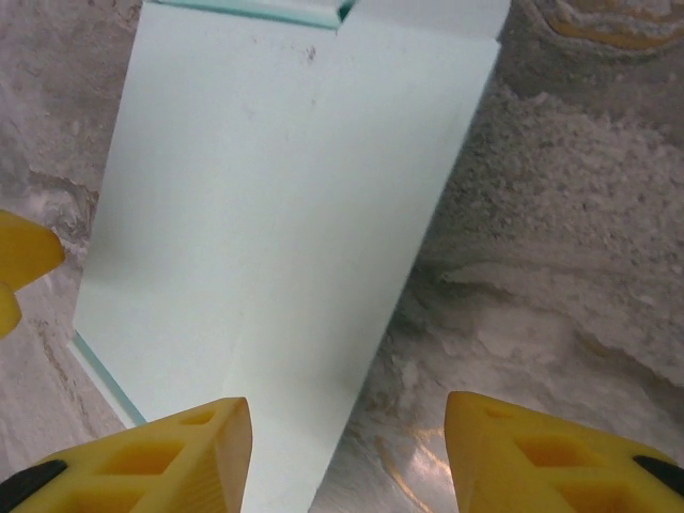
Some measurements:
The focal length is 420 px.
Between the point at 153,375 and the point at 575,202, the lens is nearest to the point at 575,202.
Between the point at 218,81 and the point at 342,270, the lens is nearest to the point at 342,270.
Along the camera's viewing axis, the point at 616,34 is 10.3 centimetres out.
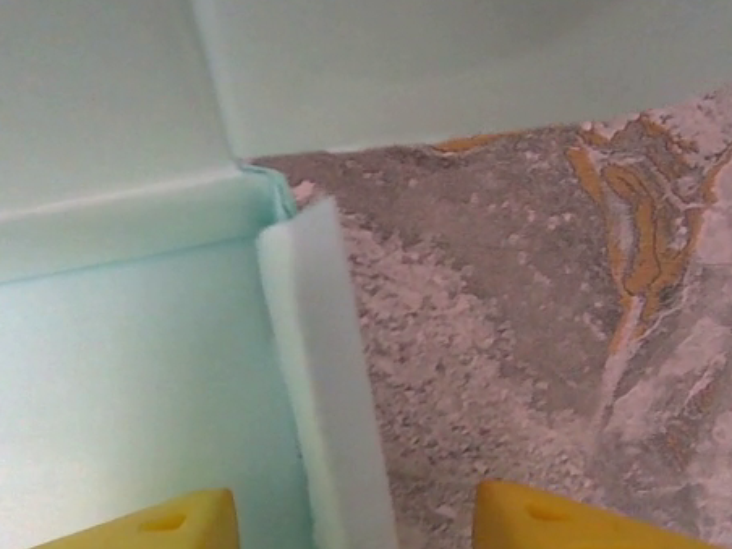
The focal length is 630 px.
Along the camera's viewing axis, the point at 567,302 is 10.7 centimetres out.
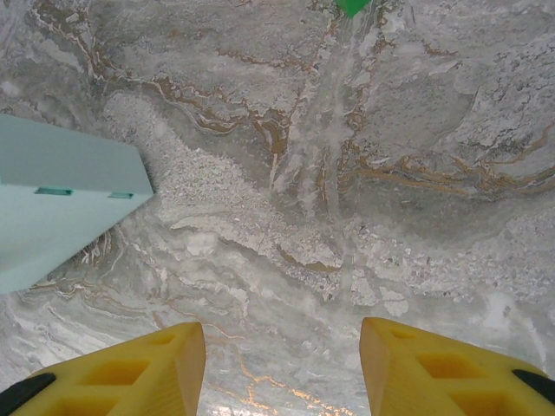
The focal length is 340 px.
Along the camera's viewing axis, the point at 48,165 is 16.5 centimetres out.
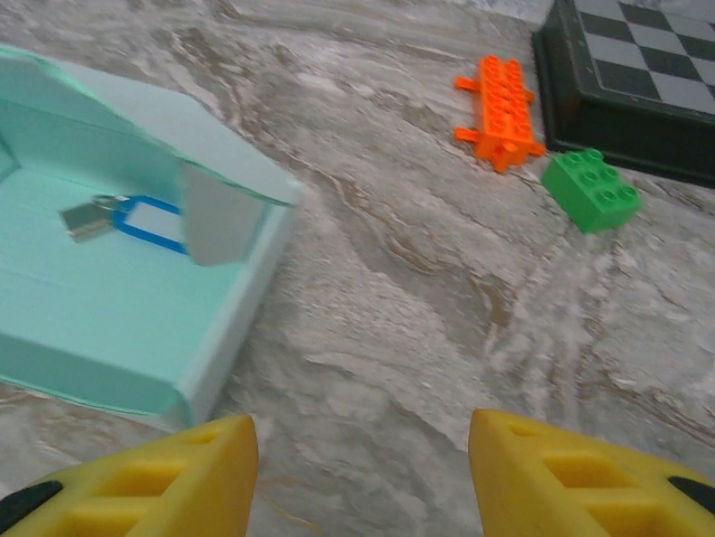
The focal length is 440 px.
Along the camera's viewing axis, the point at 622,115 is 27.2 centimetres out.
